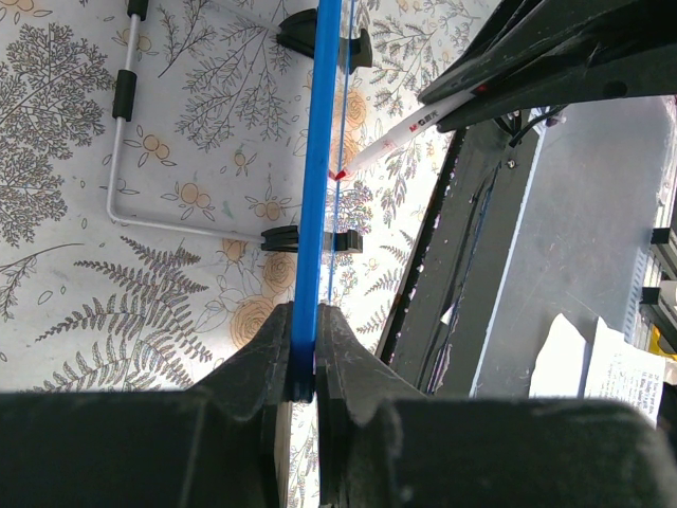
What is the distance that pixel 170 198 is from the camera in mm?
271

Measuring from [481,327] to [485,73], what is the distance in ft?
1.073

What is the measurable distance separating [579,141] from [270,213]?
49.3 centimetres

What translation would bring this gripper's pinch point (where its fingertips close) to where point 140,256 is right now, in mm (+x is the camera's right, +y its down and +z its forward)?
(-106, -19, 110)

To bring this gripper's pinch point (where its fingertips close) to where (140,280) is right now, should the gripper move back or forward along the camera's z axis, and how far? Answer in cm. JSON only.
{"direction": "forward", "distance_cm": 11.0}

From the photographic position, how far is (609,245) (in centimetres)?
68.1

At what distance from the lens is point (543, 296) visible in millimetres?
554

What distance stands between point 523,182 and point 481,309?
160mm

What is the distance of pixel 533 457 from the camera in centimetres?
3.1

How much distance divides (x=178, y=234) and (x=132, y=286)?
41 millimetres

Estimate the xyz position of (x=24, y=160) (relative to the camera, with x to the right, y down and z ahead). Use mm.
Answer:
(-160, -48, 223)

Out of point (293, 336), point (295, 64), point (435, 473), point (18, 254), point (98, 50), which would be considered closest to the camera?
point (435, 473)

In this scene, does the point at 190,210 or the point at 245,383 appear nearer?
the point at 245,383

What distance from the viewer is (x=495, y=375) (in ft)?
1.600

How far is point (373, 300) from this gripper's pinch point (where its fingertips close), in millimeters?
234

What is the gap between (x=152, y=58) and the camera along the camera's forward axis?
26.5 centimetres

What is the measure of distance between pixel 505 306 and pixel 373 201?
0.715ft

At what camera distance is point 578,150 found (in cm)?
61.6

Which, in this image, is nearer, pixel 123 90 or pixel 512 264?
pixel 123 90

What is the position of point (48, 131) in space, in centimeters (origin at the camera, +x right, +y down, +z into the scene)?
(-15.2, -6.4, 23.0)

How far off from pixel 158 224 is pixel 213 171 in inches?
1.99

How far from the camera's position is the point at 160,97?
10.53 inches

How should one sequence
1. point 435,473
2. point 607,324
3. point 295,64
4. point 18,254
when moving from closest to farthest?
point 435,473, point 18,254, point 295,64, point 607,324

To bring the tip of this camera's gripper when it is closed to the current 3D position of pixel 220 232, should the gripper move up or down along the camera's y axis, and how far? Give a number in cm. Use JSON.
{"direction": "up", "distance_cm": 3.4}

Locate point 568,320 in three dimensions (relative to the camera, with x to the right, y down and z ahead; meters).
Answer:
(0.296, 0.085, 0.596)

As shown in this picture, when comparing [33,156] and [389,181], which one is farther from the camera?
[389,181]

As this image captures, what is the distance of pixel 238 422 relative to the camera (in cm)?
4.1
